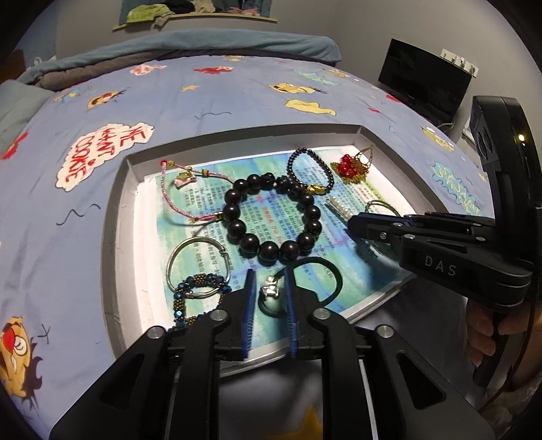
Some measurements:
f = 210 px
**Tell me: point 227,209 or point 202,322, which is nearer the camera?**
Point 202,322

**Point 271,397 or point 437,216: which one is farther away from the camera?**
Point 437,216

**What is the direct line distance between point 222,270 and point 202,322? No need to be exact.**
66 mm

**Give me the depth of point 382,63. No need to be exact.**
1167 mm

